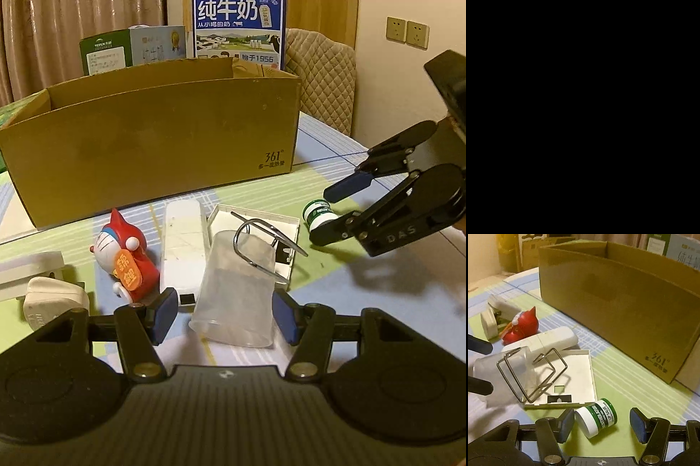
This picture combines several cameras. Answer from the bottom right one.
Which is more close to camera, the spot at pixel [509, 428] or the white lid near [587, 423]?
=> The spot at pixel [509, 428].
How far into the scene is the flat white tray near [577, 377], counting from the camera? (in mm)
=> Approx. 210 mm.
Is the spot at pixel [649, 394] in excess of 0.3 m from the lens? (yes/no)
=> No.
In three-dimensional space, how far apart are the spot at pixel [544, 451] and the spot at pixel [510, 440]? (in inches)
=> Approx. 0.7 in.
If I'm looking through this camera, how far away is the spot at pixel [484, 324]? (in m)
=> Approx. 0.250 m.
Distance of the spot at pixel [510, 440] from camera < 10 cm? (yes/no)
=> Yes.
